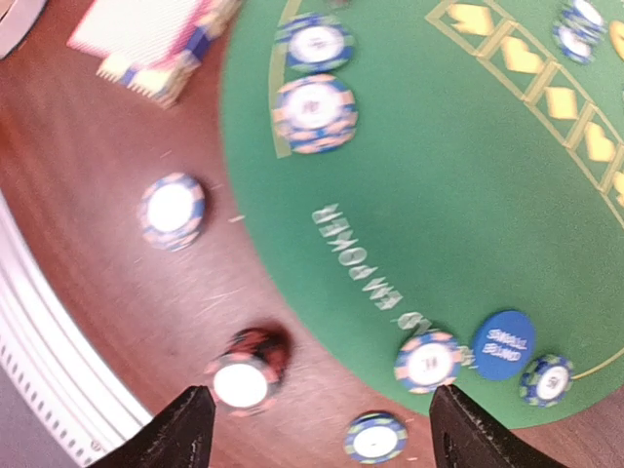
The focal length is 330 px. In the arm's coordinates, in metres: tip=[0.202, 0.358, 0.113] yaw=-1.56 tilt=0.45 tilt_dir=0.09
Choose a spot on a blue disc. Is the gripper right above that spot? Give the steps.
Blue disc: at (503, 345)
Going straight down, the gripper lands at: (328, 328)
Offset right in the image ≈ 0.115 m
Offset up in the image ≈ -0.019 m
Image right, in the arm's axes = (cos(yaw), sin(yaw)) = (cos(-1.56), sin(-1.56)) = (0.011, -1.000)
Image up, in the arm's axes = (-sin(yaw), cos(yaw)) = (1.000, 0.011)
Move = offset right × image right + offset up × image up = 0.115 × (0.011, -1.000) + (-0.019) × (1.000, 0.011) = (-0.018, -0.115) m
Goal = tip + move = (0.202, 0.358) + (-0.018, -0.115) = (0.184, 0.243) m
Distance to move = √((-0.018)² + (-0.115)²) = 0.116 m
Lined up (within 0.02 m)? 0.116 ≥ 0.02, so no
